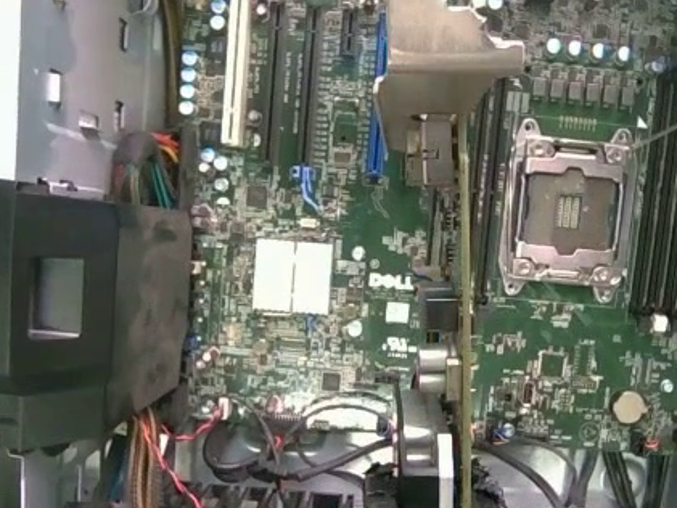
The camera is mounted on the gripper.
(1) How far off is the spot at (619, 34) from whoever took this picture? Answer in millimeters.
Solution: Around 360 mm.
(2) From the camera's point of view, which is nearer: the spot at (277, 21) or the spot at (148, 354)?
Solution: The spot at (148, 354).
(3) So how far is the spot at (132, 320) from the spot at (619, 34)? Answer in millimeters.
Solution: About 307 mm.
(4) Could you estimate how far the spot at (301, 441) is from the camera? Answer in millimeters.
Solution: Estimated at 377 mm.
(5) i need the depth for the spot at (621, 249)
Answer in millimeters.
Solution: Roughly 362 mm.
